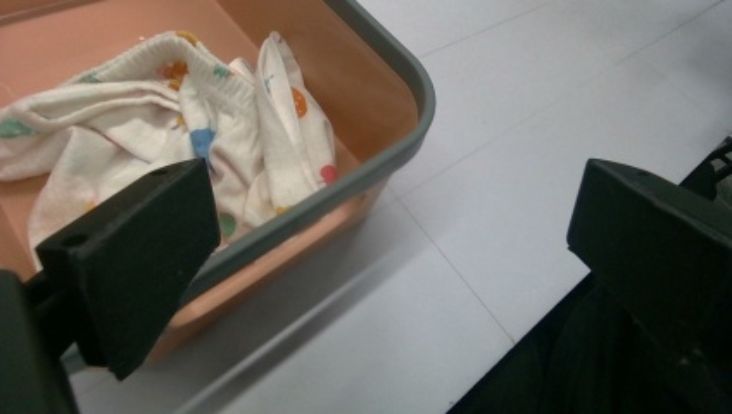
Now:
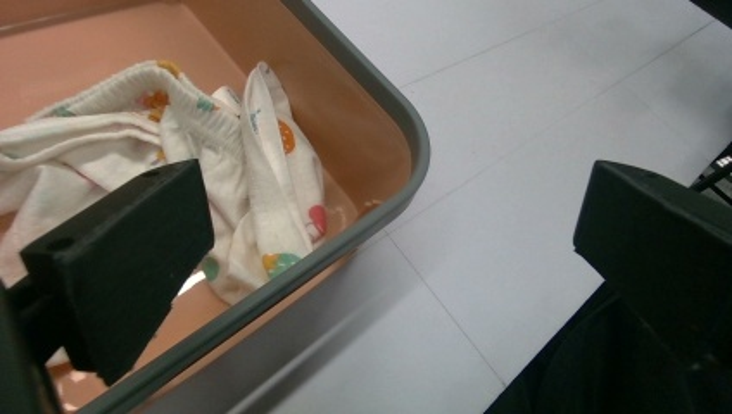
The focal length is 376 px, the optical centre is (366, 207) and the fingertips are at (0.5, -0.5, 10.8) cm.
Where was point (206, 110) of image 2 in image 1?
[222, 76]
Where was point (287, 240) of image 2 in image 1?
[299, 194]
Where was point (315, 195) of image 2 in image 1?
[326, 156]
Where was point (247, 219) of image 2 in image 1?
[262, 177]
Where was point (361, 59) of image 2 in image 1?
[369, 20]
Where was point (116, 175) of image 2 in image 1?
[140, 138]
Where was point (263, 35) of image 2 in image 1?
[275, 6]
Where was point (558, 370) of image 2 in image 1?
[571, 335]
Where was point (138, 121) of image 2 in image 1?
[160, 89]
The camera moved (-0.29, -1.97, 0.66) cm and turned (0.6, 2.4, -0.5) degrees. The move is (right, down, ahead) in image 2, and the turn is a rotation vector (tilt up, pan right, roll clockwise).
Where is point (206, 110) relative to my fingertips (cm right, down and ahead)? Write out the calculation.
Match in image 1: (222, 76)
Lens distortion: small
Without the rotation = (222, 76) rotated by (-0.6, -2.4, 0.5) degrees = (205, 77)
Parallax in y = 77 - 110 = -33 px
Pixels from centre = 77 - 207 = -130 px
Depth = (focal length × move down - pixels from centre × move ahead) / parallax = (376 × (-1.97) - (-130) × 0.66) / (-33) = (-740.72 - (-85.8)) / (-33) = -654.92 / (-33) = 19.8 cm
Right of the camera = (x - centre x) × depth / focal length = (206 - 366) × 19.8 / 376 = -8.4 cm
Down from the camera = (y - centre y) × depth / focal length = (110 - 207) × 19.8 / 376 = -5.1 cm
From the fingertips = (right, down, depth) - fingertips = (-8.4, -5.1, 19.8) - (0.5, -0.5, 10.8) = (-8.9, -4.6, 9.0) cm
If I closed now, would that point be between the fingertips? no
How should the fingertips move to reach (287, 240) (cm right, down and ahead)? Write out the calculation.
Match in image 1: (299, 194)
Lens distortion: small
Without the rotation = (299, 194) rotated by (-0.6, -2.4, 0.5) degrees = (283, 197)
Parallax in y = 197 - 240 = -43 px
Pixels from centre = 197 - 207 = -10 px
Depth = (focal length × move down - pixels from centre × move ahead) / parallax = (376 × (-1.97) - (-10) × 0.66) / (-43) = (-740.72 - (-6.6)) / (-43) = -734.12 / (-43) = 17.1 cm
Right of the camera = (x - centre x) × depth / focal length = (287 - 366) × 17.1 / 376 = -3.6 cm
Down from the camera = (y - centre y) × depth / focal length = (240 - 207) × 17.1 / 376 = 1.5 cm
From the fingertips = (right, down, depth) - fingertips = (-3.6, 1.5, 17.1) - (0.5, -0.5, 10.8) = (-4.1, 2.0, 6.3) cm
If I closed now, would that point be between the fingertips? no
